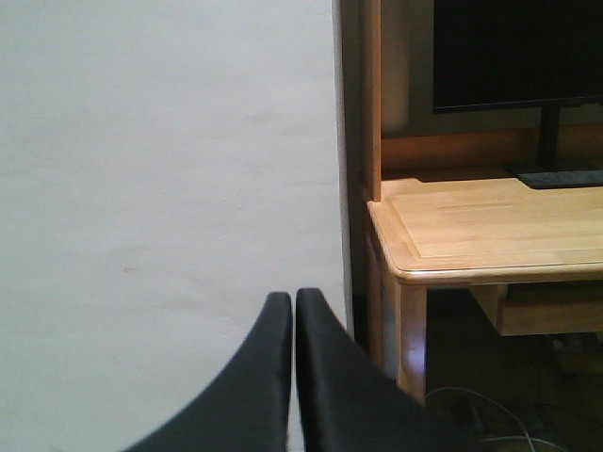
What's the range from the camera to the spot at pixel 291,250?
a: 0.932 m
b: 0.527 m
c: 0.298 m
d: 0.168 m
a
what's the gap in depth from the spot at pixel 75,88 to the spot at pixel 526,144
a: 0.094 m
b: 0.204 m
c: 0.043 m
d: 0.444 m
b
Estimate how far from the lens the spot at pixel 255,104 is.
a: 0.844 m
b: 0.452 m
c: 1.576 m
a
How far is the spot at pixel 524,304 from me, looking through this camera?
a: 0.390 m
b: 0.642 m
b
What's the distance between the spot at pixel 291,250 and the spot at pixel 255,104?
a: 0.140 m
b: 0.293 m
b
The spot at pixel 524,304 to the spot at pixel 316,194, how far?
a: 2.494 m
b: 1.355 m
c: 0.400 m
d: 0.736 m
c
Compute the depth difference, the spot at pixel 479,352 minus the spot at pixel 316,194.
a: 1.854 m
b: 0.652 m
c: 0.924 m
d: 1.309 m
b
Determine the distance from the spot at pixel 75,88 to the spot at pixel 479,352.
a: 1.402 m
b: 0.711 m
c: 2.764 m
a
